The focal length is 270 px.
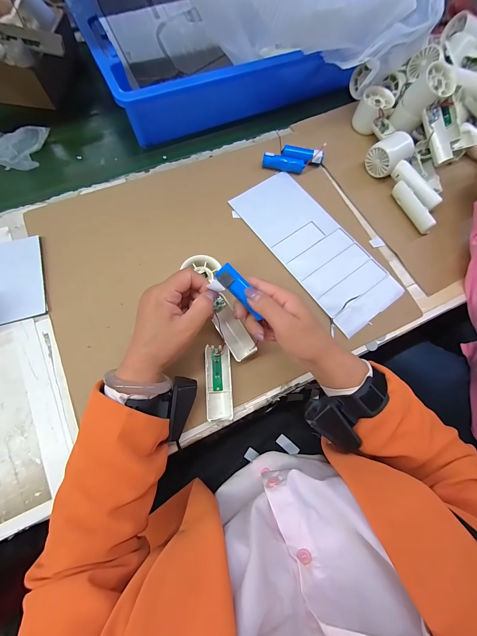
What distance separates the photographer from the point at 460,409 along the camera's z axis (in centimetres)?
51.8

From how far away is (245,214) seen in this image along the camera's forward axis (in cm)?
44.9

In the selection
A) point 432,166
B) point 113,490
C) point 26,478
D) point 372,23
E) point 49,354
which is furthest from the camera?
point 432,166

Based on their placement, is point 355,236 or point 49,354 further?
point 355,236

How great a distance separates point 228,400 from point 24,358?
0.28m

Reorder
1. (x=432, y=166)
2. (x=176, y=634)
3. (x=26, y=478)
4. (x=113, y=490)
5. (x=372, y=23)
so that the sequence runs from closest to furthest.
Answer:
1. (x=176, y=634)
2. (x=113, y=490)
3. (x=26, y=478)
4. (x=372, y=23)
5. (x=432, y=166)

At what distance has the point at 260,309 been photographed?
282 mm

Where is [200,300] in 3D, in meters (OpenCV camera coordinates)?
(-0.040, -0.018, 0.276)

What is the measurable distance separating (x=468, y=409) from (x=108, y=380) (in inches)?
24.99

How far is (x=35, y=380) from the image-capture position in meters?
0.35

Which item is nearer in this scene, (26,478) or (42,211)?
(26,478)

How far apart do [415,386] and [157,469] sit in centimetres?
52.4

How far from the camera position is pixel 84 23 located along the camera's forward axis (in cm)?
41.3

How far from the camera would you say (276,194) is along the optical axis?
0.47 meters

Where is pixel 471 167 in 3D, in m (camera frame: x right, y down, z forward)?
(0.413, -0.267, 0.473)

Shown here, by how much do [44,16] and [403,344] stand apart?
0.93 metres

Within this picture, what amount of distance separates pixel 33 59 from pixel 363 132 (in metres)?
0.60

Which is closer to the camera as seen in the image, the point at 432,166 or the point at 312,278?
the point at 312,278

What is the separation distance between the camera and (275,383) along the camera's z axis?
0.37 meters

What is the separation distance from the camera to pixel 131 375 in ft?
0.89

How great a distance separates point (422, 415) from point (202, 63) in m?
0.75

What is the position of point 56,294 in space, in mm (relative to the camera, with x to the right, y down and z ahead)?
(-264, -34, 387)

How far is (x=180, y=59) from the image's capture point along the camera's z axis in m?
0.56
